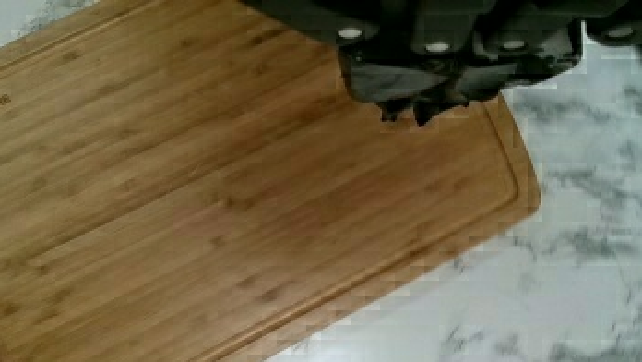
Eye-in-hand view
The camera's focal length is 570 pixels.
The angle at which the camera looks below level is 75°.
